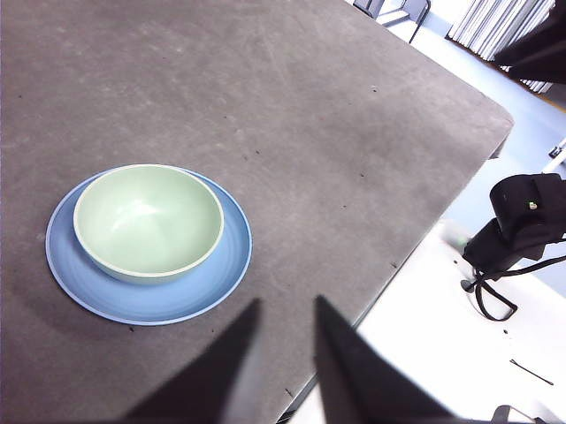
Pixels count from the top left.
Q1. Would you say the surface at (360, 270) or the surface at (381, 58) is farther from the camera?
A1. the surface at (381, 58)

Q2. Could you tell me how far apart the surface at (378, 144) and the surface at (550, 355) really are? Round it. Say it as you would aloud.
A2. thirty-nine centimetres

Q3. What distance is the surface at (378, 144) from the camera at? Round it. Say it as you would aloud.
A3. sixty-nine centimetres

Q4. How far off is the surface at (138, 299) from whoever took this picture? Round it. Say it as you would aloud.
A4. thirty-nine centimetres

